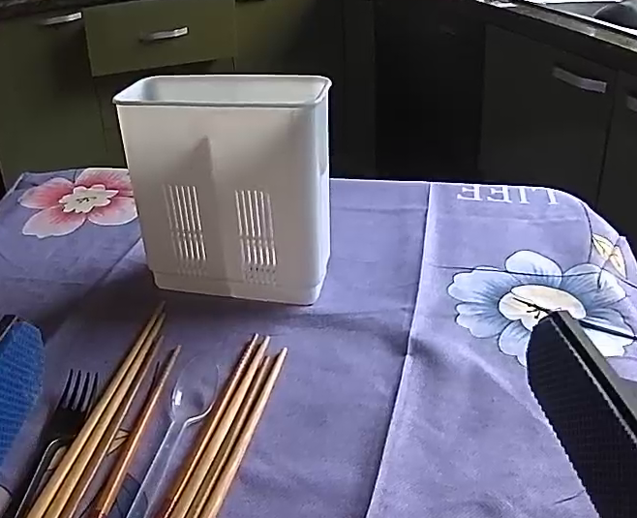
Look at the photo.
Query: What's the camera depth reading for point (381,389), in inches? A rough figure will do.
Result: 14
Query: Locate a black fork and estimate the distance from the camera (inches).
Result: (50,450), 13 inches
Query: how far between point (87,30) and point (354,385)
Give it in inches. A rough figure will do.
Result: 64
Query: Find the depth of the white holder located at (229,185). Give it in inches. A rough figure will do.
Result: 15
